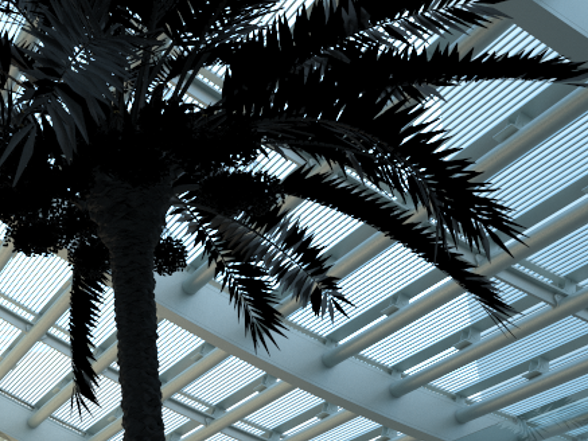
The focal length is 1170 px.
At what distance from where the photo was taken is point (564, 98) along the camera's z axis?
9.60 meters

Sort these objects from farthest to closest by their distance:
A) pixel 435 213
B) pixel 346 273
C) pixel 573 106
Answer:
1. pixel 346 273
2. pixel 573 106
3. pixel 435 213

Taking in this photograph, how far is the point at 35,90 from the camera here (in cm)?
480

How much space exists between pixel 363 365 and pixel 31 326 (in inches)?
182

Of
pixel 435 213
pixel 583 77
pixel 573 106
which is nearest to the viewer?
pixel 435 213

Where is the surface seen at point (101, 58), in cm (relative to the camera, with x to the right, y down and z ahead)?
(-85, -70, 527)

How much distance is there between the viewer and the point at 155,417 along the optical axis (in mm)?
6377

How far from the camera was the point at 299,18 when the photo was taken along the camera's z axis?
7.41 metres

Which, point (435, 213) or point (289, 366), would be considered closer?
point (435, 213)

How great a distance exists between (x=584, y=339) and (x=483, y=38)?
498 centimetres

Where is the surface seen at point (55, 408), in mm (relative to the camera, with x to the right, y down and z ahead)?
(-3549, 2774, 17169)

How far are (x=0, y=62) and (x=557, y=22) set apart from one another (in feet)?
12.7

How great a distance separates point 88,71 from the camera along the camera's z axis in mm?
5152

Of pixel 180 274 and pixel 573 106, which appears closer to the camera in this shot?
pixel 573 106

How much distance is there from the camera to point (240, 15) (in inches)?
265

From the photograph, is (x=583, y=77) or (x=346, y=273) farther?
(x=346, y=273)

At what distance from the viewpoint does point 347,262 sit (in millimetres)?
12019

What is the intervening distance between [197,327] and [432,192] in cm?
748

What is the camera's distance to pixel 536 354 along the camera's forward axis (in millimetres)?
13502

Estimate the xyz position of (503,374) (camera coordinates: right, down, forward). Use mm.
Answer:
(2456, 1826, 14093)

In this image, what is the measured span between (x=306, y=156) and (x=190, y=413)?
631 cm

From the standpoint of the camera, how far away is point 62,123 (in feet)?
16.3

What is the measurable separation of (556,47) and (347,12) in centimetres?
227
